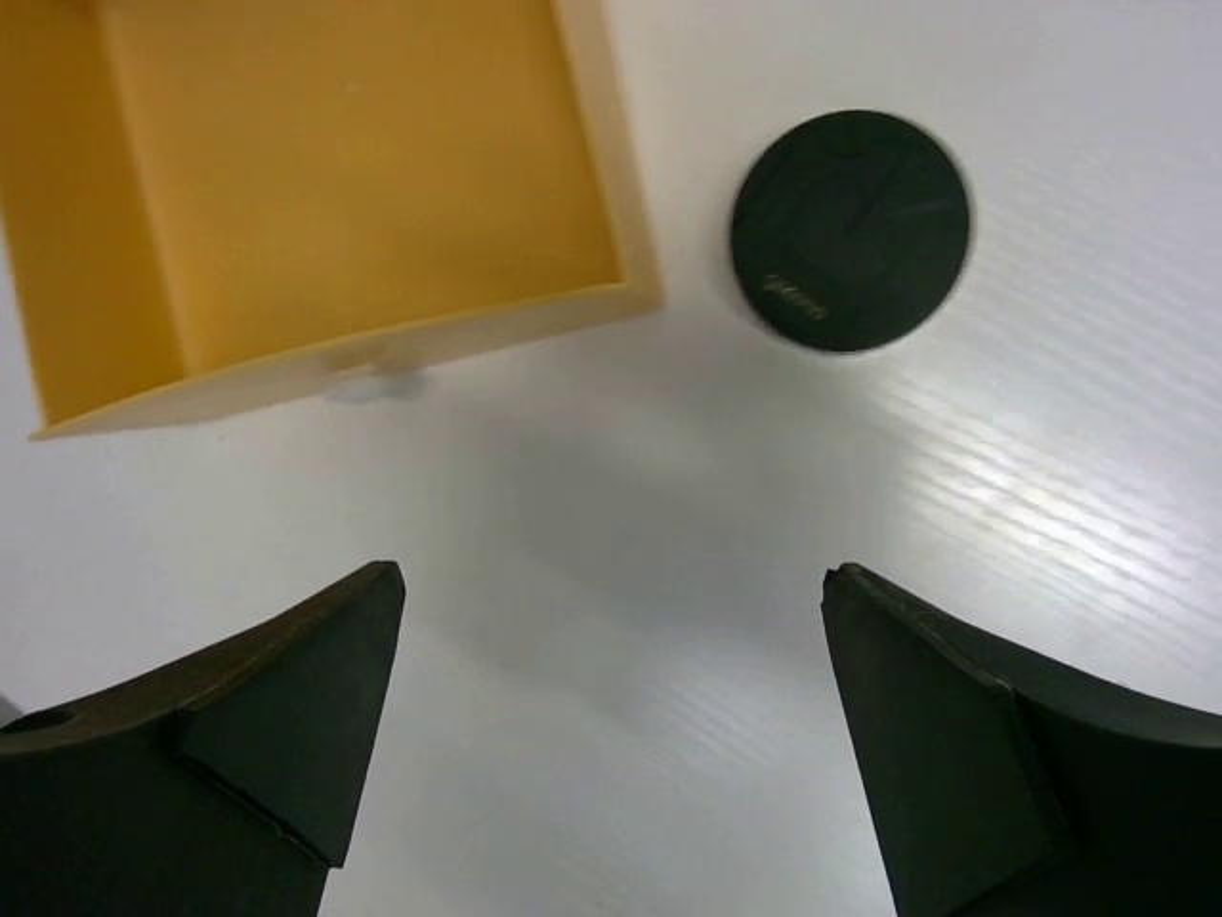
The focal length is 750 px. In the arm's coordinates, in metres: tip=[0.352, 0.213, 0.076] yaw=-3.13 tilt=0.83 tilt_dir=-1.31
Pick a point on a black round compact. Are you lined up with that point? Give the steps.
Black round compact: pixel (850, 230)
Where the gripper would land if it went straight down: (686, 520)
Offset right in the picture ≈ 0.047 m
Offset up in the picture ≈ 0.080 m
Picture right, in the arm's axes = (cos(yaw), sin(yaw)) = (cos(-3.13), sin(-3.13)) = (-1.000, -0.012)
Picture up, in the arm's axes = (-sin(yaw), cos(yaw)) = (0.012, -1.000)
Move = offset right × picture right + offset up × picture up = 0.047 × (-1.000, -0.012) + 0.080 × (0.012, -1.000) = (-0.046, -0.081) m
New position = tip + move = (0.352, 0.213) + (-0.046, -0.081) = (0.306, 0.132) m
Distance to move = √((-0.046)² + (-0.081)²) = 0.093 m
Lined up (within 0.02 m)? 0.093 ≥ 0.02, so no
